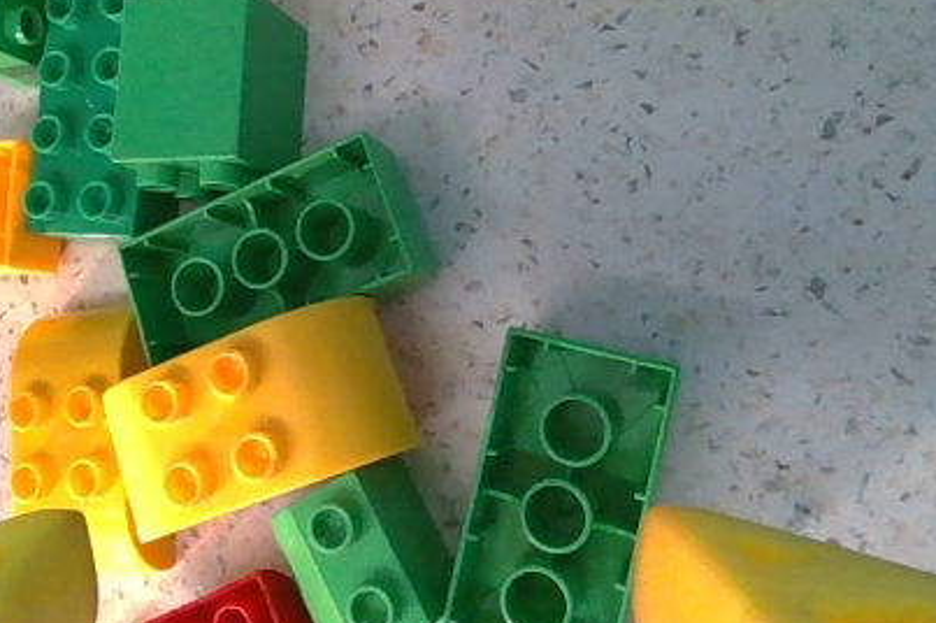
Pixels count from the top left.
**Gust hitting the yellow curved brick at [286, 405] on its outward-facing side: would it move left or right in the photo? Return JSON.**
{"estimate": "right"}

**For someone facing the camera, would it be right to tell them the green brick at [540, 591] is on their right compared to the yellow curved brick at [286, 405]? Return JSON.**
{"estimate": "no"}

